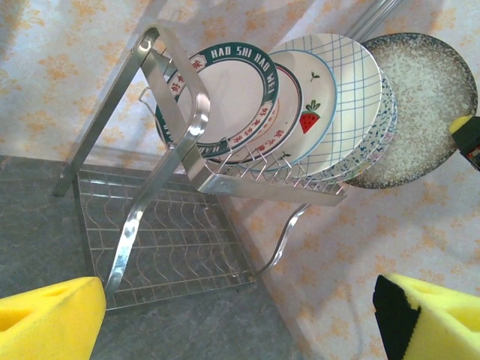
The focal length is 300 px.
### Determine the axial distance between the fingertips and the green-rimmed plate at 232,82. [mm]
352mm

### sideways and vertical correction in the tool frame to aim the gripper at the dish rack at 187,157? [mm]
59mm left; 50mm down

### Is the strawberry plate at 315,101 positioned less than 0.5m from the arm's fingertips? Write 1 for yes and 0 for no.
1

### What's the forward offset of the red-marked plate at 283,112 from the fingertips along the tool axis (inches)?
13.4in

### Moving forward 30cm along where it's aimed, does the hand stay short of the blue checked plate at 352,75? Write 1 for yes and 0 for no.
1

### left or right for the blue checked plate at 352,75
Right

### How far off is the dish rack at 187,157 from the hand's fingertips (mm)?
253mm

